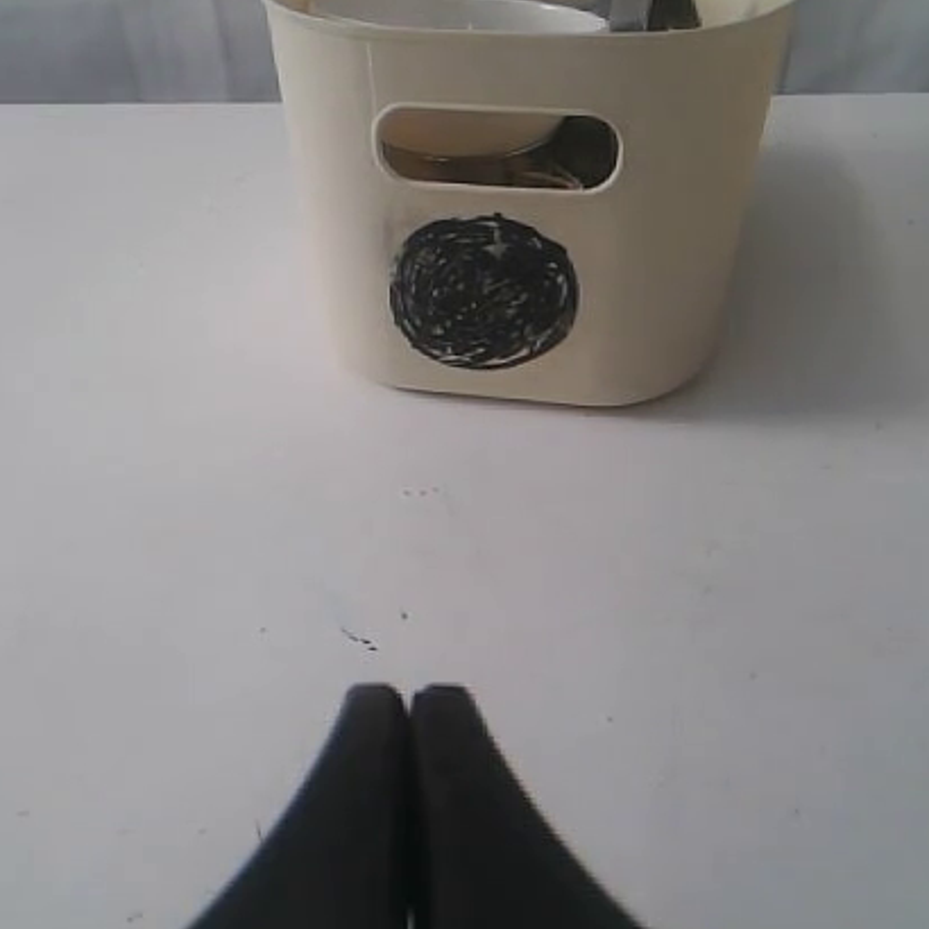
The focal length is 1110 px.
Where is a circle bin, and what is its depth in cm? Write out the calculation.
Position in the image: (574, 297)
Edge pixels: (300, 190), (748, 190)
Span in pixels = 748 - 300 = 448 px
True span ≈ 15.2 cm
Distance = focal length · true span / span in pixels = 1110 · 15.2 / 448 = 37.7 cm
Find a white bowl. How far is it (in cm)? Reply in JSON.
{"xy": [433, 132], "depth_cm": 37.3}
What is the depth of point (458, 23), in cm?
43.1
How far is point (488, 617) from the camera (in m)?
0.340
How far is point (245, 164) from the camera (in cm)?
62.1
